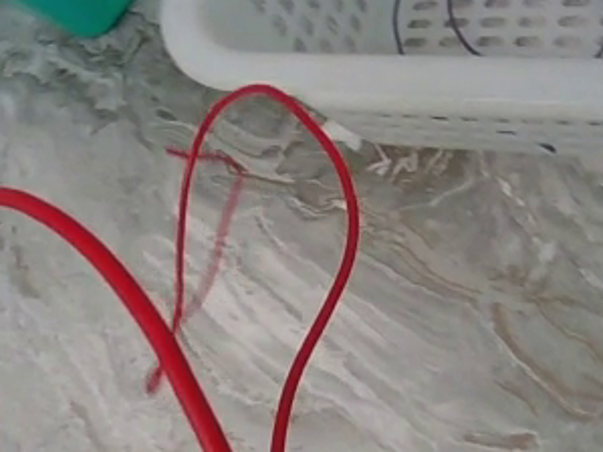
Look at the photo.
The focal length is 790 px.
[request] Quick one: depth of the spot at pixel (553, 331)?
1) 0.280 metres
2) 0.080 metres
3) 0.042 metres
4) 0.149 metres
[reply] 1) 0.280 metres
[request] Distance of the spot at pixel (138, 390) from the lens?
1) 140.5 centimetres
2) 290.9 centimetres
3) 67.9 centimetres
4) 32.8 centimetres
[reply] 4) 32.8 centimetres
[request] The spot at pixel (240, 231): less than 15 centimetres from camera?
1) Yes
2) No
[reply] 2) No
